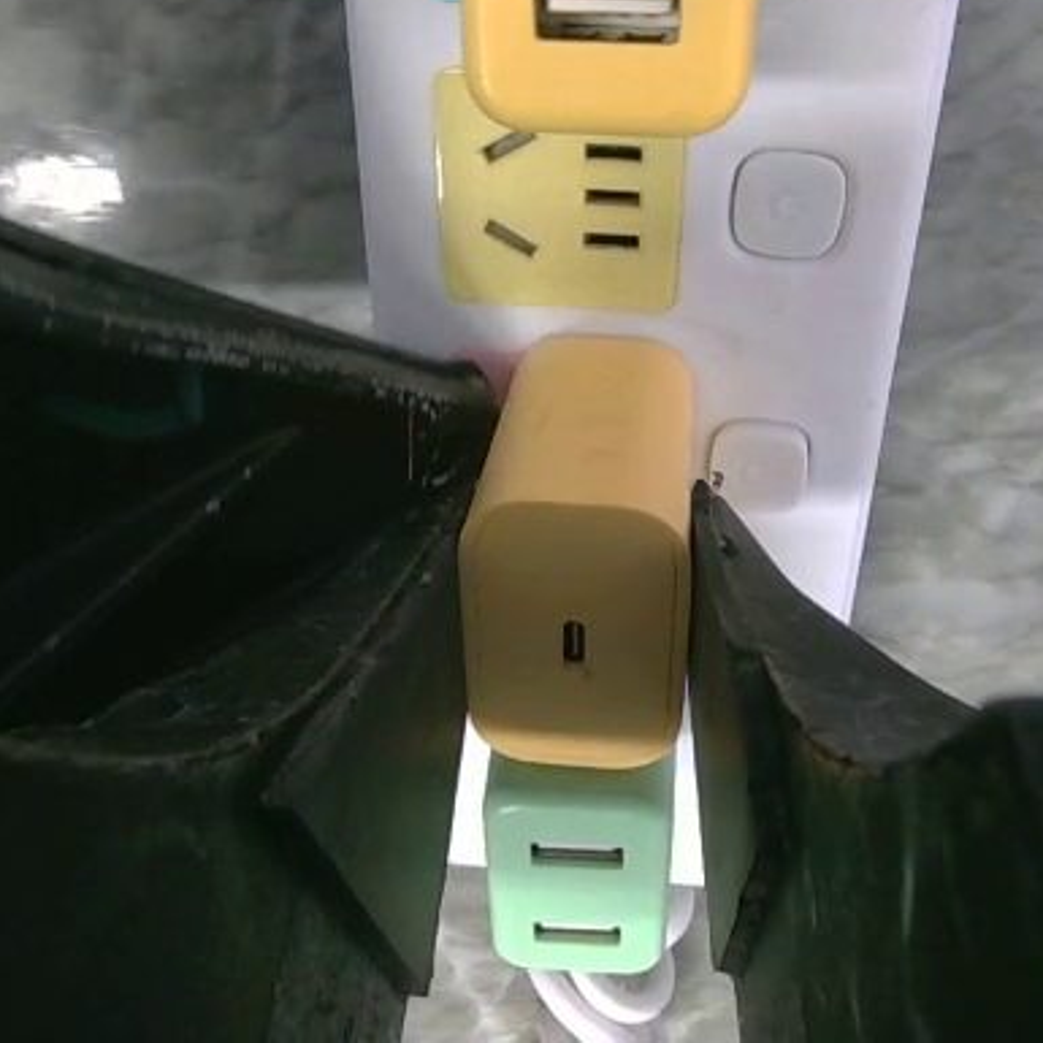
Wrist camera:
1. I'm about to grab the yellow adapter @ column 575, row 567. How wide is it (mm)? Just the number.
26
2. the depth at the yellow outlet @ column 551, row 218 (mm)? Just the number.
147
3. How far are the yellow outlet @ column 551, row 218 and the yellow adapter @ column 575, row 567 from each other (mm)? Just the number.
50
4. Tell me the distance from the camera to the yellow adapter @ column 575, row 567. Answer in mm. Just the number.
124
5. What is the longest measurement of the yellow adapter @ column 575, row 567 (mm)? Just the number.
58
